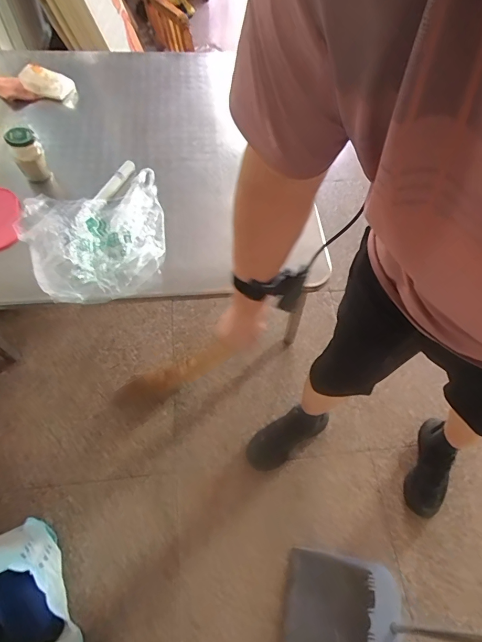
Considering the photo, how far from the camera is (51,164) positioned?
951 millimetres

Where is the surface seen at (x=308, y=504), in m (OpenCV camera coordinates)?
(0.188, 0.515, 1.086)

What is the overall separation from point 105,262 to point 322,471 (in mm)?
836

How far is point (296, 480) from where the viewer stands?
111.9 cm

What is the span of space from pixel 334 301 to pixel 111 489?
938 millimetres

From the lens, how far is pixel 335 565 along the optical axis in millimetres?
1006

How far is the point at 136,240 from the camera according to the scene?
87.7cm

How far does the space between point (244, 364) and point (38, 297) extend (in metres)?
0.665

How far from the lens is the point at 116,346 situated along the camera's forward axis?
1.276 m

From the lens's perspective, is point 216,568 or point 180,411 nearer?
point 216,568

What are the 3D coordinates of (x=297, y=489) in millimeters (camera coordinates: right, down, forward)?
(162, 482, 1106)

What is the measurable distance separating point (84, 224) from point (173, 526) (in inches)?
30.72

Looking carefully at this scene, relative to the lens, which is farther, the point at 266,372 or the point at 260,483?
the point at 266,372

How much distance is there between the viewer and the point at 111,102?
1.101m

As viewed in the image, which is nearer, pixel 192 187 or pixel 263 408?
pixel 192 187

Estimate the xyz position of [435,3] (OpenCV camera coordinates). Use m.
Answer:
(0.085, -0.139, 0.168)

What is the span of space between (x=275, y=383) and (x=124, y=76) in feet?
3.425

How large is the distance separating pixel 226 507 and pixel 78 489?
41.0 centimetres

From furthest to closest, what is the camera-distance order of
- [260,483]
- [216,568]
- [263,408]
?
[263,408] → [260,483] → [216,568]

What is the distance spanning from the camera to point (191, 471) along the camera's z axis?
111.1 cm

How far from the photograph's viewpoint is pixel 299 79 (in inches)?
10.55

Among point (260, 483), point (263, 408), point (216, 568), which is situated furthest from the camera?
point (263, 408)

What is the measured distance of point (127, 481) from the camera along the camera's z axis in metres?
1.104
